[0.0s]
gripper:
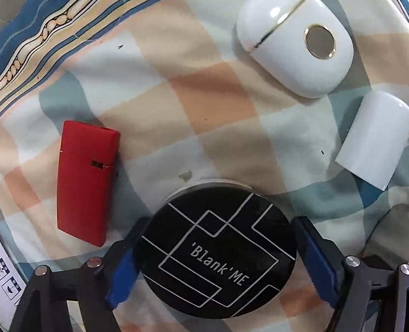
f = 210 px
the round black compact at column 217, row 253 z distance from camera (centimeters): 8.5
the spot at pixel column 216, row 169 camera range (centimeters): 9.9
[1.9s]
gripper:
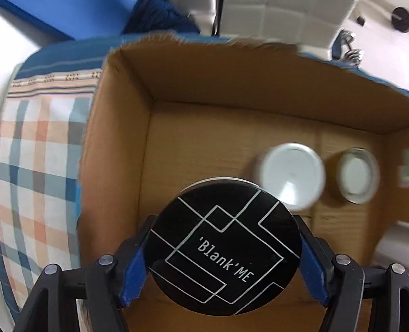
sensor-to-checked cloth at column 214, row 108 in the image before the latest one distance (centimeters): 9.1
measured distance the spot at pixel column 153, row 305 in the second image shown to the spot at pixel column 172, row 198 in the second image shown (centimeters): 13.4
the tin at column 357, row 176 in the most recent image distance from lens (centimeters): 19.2
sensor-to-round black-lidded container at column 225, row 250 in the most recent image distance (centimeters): 9.0
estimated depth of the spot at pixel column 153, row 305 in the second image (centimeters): 20.0
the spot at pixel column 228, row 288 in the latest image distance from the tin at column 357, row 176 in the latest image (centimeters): 19.8
